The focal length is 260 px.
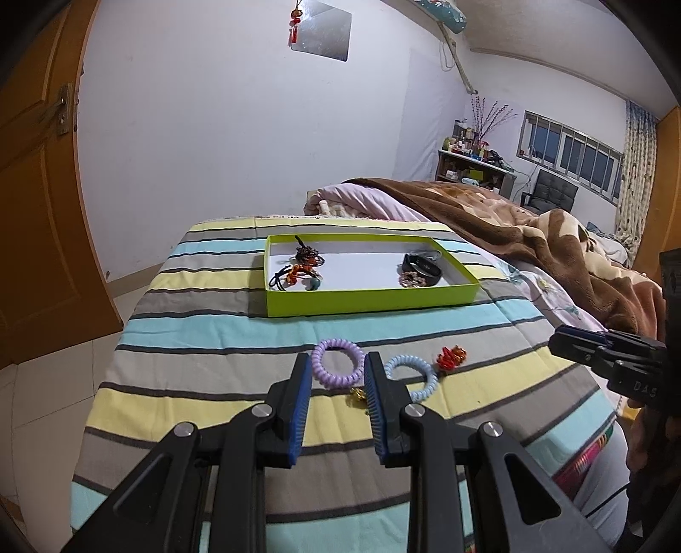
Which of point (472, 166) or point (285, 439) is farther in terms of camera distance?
point (472, 166)

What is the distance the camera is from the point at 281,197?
143.6cm

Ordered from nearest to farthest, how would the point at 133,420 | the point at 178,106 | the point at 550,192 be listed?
1. the point at 133,420
2. the point at 178,106
3. the point at 550,192

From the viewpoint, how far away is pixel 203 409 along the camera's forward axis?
0.580 ft

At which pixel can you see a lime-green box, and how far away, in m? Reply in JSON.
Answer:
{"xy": [366, 300], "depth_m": 0.289}

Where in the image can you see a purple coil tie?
[336, 380]

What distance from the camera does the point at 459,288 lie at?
0.313 metres

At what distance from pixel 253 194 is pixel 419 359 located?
4.390 ft

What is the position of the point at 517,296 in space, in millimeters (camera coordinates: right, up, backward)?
(306, -7, -365)

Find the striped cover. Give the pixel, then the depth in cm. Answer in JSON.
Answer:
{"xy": [213, 340], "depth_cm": 23.9}

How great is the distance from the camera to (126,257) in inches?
39.19

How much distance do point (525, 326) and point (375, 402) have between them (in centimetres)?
33.6

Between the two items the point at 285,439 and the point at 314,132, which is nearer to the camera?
the point at 285,439

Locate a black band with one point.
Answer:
[422, 266]

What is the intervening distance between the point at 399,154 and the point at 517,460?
7.204 ft

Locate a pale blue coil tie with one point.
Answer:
(428, 374)

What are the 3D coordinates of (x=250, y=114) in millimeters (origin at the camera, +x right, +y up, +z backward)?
(-427, 896, -1046)

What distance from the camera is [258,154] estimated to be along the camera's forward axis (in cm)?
120.2

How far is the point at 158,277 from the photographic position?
314 mm

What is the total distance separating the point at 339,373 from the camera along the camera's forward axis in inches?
9.02

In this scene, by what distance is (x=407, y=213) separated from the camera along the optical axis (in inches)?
27.62

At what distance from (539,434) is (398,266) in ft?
1.019
